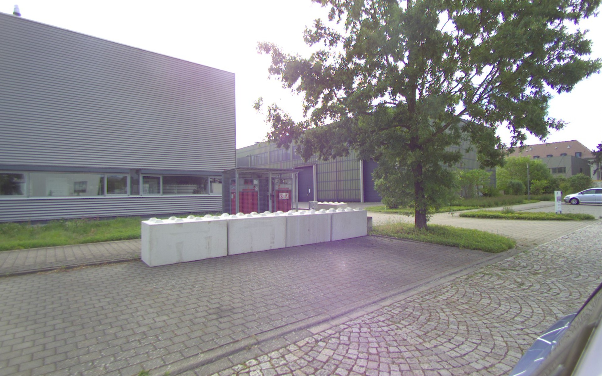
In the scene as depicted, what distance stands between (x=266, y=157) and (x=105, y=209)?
3878 centimetres

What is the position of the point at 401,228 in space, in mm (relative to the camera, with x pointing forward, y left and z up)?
(10554, -3533, -1433)

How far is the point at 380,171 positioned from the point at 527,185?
4291cm

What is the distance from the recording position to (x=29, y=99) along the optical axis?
43.8 ft

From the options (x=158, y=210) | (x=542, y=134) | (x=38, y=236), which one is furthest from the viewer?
(x=158, y=210)

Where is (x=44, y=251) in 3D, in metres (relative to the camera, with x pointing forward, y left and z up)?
(7.16, 5.81, -1.48)

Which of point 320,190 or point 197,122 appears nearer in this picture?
point 197,122

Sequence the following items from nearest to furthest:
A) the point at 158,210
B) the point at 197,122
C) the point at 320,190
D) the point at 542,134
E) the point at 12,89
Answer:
the point at 542,134
the point at 12,89
the point at 158,210
the point at 197,122
the point at 320,190

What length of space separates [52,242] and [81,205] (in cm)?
735

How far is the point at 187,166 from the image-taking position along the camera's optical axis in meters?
17.5

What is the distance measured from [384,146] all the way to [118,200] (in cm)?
1278

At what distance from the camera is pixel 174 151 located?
17.0 metres

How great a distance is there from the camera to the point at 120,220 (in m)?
12.9

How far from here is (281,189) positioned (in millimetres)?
13394

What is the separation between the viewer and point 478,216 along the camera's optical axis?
16.3 m

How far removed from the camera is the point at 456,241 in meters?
7.91

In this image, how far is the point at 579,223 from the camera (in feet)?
42.3

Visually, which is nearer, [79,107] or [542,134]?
[542,134]

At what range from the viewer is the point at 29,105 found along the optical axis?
13304 mm

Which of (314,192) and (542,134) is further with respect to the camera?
(314,192)

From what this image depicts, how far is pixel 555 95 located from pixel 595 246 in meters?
3.79

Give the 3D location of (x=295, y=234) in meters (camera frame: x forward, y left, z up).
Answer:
(8.14, 0.03, -1.25)

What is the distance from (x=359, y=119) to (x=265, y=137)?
5052 millimetres
